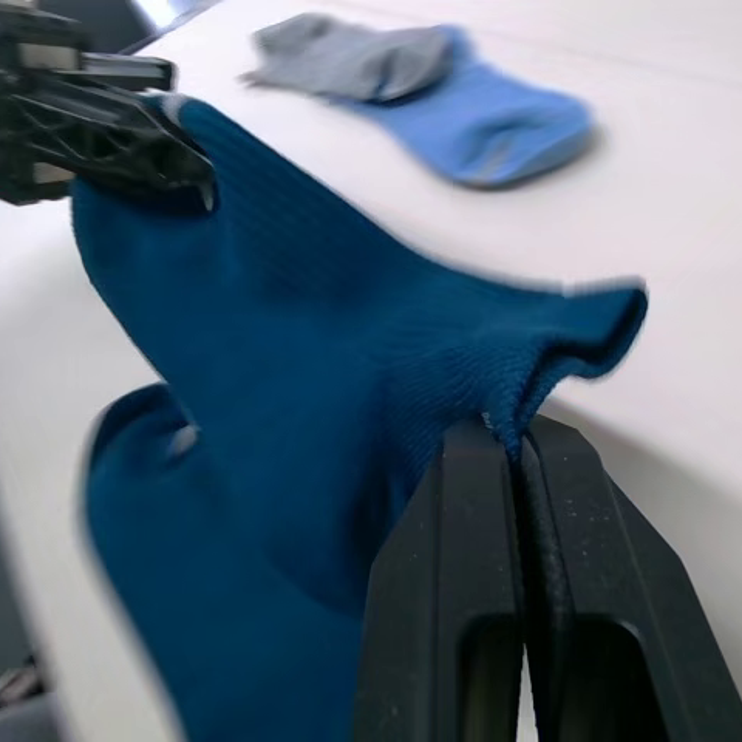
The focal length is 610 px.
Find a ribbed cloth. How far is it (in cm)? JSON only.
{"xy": [309, 313], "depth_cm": 16.0}
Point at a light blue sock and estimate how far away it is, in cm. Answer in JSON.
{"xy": [489, 130], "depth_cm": 31.5}
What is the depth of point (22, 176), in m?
0.210
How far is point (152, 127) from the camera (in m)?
0.186
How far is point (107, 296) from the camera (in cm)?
18.7
